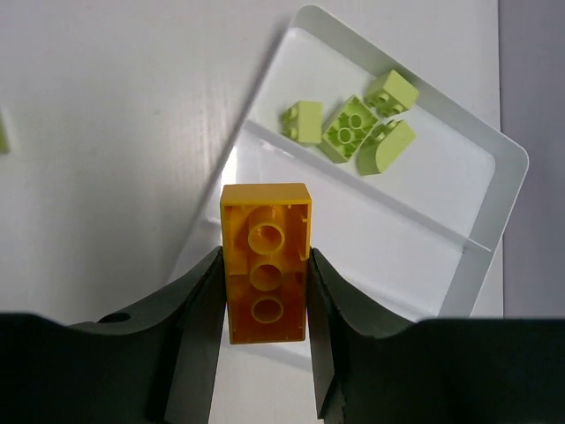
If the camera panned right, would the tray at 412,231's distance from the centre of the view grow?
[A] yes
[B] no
B
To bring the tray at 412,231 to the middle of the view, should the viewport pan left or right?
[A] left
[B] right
B
